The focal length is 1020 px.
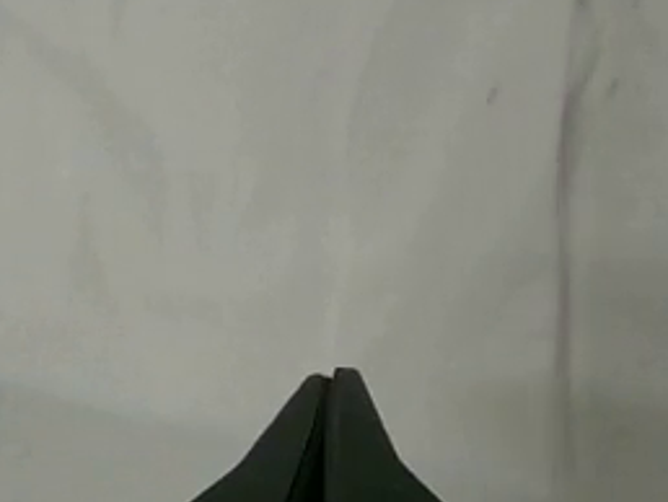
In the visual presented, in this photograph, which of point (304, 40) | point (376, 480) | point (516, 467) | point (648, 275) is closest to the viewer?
point (376, 480)

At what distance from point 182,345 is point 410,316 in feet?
0.24

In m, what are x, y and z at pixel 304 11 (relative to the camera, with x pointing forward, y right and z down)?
(0.244, -0.007, -0.057)

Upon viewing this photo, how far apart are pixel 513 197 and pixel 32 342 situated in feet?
0.54

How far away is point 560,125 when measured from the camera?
210mm

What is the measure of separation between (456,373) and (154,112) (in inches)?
4.28

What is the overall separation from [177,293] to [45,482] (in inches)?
3.31

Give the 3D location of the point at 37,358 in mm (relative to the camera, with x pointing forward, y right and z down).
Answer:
(309, -89, 32)

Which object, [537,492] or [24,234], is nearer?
[537,492]

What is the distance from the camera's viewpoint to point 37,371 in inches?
12.17

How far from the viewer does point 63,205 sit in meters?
0.30

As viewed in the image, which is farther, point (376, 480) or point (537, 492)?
point (537, 492)

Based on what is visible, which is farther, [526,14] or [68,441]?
[68,441]

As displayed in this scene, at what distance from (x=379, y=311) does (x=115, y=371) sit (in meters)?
0.09

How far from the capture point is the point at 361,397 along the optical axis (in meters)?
0.14

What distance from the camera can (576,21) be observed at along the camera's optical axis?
0.678 ft

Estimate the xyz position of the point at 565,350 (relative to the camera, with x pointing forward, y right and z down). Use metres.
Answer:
(0.214, 0.049, 0.021)

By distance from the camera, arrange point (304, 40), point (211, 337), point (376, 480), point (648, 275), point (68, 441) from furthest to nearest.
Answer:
point (68, 441)
point (211, 337)
point (304, 40)
point (648, 275)
point (376, 480)

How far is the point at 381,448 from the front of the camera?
113 mm

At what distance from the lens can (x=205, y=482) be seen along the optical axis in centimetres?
27.5

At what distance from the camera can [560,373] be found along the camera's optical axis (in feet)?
0.71

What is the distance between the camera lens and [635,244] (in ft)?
0.67
